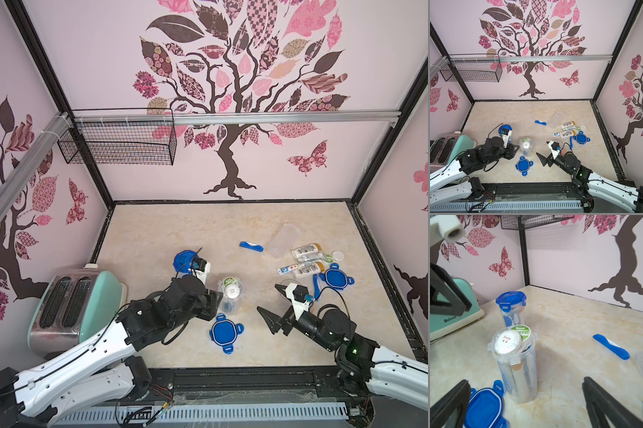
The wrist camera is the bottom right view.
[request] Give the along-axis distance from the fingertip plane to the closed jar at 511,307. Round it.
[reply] 10 inches
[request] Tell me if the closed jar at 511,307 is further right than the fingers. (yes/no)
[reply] no
